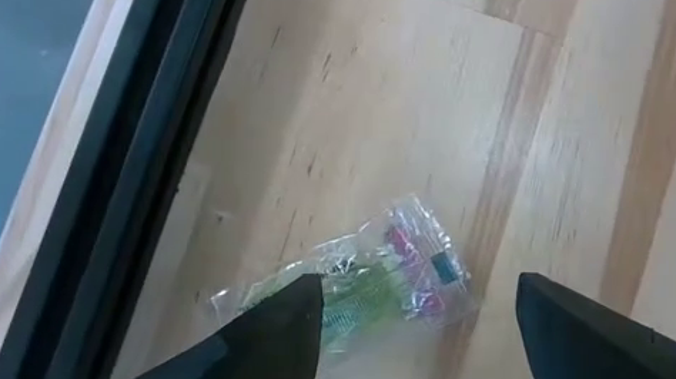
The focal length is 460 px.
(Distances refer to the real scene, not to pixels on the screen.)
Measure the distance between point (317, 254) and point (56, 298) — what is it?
0.069 meters

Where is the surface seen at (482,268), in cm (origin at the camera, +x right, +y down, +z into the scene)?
(4.2, 2.3, 13.0)

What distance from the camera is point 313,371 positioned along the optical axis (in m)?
0.095

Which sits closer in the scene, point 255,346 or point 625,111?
point 255,346

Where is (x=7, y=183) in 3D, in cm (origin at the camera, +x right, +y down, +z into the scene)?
(-9.7, -0.2, 14.6)

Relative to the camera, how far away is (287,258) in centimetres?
13.5

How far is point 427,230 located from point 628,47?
0.083m

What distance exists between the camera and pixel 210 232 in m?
0.138

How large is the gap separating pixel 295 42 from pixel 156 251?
7.4cm

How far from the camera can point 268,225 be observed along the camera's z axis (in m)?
0.137

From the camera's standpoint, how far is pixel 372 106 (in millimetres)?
139

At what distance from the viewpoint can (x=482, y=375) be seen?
127mm

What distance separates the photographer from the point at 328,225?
13.6 cm

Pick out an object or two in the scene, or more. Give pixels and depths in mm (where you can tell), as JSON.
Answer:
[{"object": "small clear-wrapped candy", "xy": [368, 282]}, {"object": "dark frame rail", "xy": [124, 183], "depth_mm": 130}]

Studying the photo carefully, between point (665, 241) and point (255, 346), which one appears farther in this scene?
point (665, 241)

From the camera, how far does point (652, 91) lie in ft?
0.433
